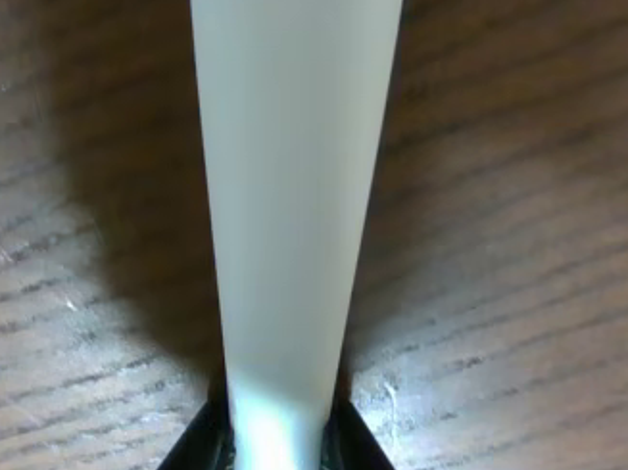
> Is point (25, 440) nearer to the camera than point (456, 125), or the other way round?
point (456, 125)
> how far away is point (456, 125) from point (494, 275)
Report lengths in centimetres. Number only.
2.2
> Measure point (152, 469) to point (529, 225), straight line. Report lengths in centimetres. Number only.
6.9
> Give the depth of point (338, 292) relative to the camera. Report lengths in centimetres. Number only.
8.5
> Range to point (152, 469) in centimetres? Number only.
10.0
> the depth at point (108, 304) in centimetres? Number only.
8.5
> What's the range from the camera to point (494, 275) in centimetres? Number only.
8.5
